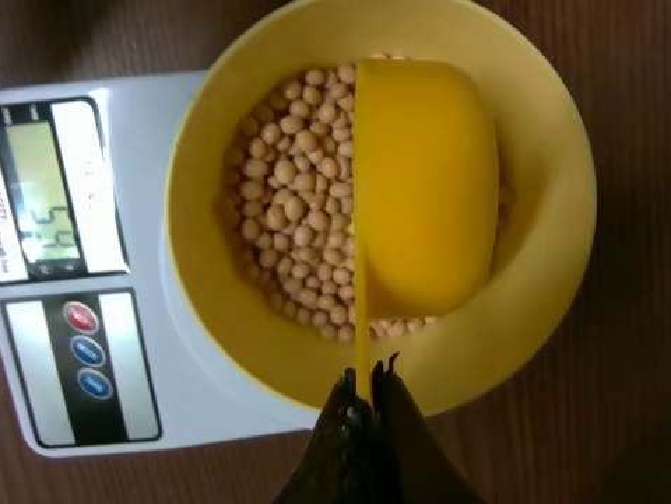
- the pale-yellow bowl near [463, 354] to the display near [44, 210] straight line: 16.8 cm
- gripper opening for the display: 1.8 cm
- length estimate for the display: 5.2 cm
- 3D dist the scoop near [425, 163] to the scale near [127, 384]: 16.5 cm
